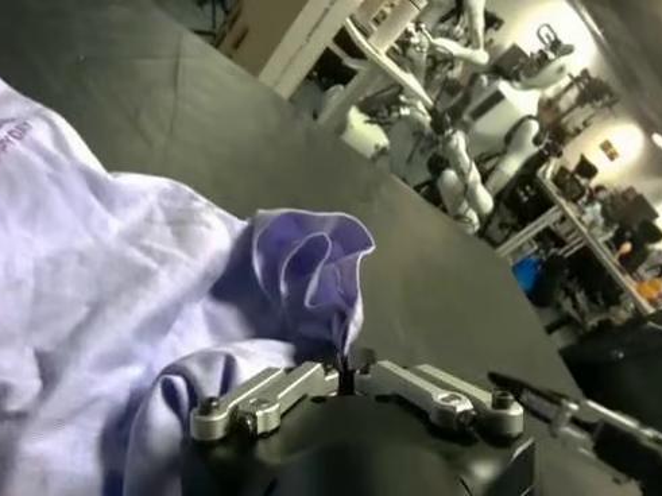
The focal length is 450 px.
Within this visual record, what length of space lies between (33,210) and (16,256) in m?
0.020

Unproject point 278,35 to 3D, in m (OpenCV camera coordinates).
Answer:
(-0.145, -0.580, 1.208)

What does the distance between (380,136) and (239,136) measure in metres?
2.709

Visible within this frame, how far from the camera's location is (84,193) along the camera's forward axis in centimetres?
20.0

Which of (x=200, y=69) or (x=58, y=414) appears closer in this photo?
(x=58, y=414)

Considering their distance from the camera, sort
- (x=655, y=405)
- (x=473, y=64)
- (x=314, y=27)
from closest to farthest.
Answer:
(x=314, y=27), (x=655, y=405), (x=473, y=64)

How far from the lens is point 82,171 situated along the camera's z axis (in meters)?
0.200

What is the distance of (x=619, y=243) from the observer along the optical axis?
11.553 feet

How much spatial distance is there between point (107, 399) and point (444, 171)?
2.047 m

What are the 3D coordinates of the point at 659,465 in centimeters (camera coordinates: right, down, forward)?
(20.9, 13.8, 28.2)

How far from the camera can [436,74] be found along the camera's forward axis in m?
2.958

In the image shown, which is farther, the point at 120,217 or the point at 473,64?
the point at 473,64

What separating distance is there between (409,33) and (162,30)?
227.5 centimetres

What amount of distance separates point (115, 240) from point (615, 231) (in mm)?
4191

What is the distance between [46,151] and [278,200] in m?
0.225

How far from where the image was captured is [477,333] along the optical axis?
0.532 meters

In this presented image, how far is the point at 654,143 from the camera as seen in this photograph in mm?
5567

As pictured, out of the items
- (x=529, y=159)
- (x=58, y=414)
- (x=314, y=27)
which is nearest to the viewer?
(x=58, y=414)

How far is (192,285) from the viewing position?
9.85 inches

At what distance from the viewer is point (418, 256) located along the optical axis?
551 mm

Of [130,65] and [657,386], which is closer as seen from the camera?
[130,65]

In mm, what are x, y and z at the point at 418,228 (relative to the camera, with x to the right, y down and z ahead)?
(120, -27, 614)

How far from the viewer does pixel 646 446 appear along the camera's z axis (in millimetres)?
288
